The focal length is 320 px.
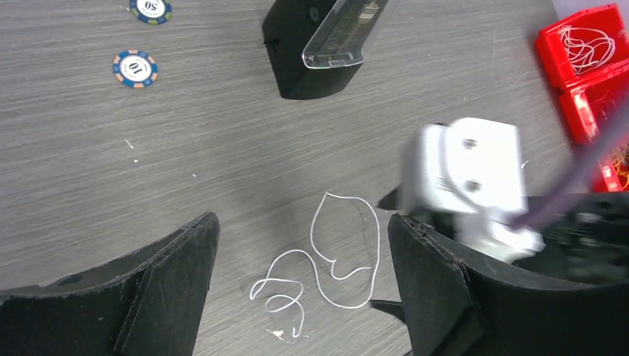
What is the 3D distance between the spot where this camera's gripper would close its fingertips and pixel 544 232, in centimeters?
13.2

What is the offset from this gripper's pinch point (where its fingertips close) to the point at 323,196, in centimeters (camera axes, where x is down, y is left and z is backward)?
(0.3, -1.4, -23.9)

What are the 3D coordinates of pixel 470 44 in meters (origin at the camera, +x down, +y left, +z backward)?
(-0.231, -0.270, -0.549)

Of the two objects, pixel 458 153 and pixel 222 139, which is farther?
pixel 222 139

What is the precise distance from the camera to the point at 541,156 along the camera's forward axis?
0.579m

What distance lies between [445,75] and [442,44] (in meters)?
0.054

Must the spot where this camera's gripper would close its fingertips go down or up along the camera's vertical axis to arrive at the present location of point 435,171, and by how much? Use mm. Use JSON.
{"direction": "up", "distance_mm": 21}

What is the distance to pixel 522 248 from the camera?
4.54 inches

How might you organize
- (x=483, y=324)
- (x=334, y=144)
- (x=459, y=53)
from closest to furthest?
(x=483, y=324)
(x=334, y=144)
(x=459, y=53)

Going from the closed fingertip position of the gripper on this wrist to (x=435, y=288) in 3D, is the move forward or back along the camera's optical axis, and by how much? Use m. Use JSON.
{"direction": "back", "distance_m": 0.053}

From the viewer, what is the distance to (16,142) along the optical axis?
27.7 cm

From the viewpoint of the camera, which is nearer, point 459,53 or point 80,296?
point 80,296

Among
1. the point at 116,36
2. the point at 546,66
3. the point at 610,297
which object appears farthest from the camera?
the point at 546,66

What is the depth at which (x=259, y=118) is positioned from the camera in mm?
371

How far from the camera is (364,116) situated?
17.03 inches

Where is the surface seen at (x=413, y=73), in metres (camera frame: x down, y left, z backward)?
(-0.159, -0.150, -0.483)

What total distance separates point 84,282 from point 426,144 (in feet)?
0.415

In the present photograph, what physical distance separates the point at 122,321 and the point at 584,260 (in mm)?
204

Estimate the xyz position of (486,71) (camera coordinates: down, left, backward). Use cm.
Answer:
(-18.7, -30.1, -55.5)

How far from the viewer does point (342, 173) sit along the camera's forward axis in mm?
404

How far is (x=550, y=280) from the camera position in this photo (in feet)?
0.229

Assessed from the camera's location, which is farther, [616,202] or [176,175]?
[176,175]

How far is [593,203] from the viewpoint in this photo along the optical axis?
17.1 cm

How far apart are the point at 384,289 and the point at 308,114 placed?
0.783ft

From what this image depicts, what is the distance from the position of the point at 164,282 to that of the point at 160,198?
0.824 ft

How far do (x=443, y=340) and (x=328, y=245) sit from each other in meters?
0.292

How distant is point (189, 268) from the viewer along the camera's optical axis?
109 mm
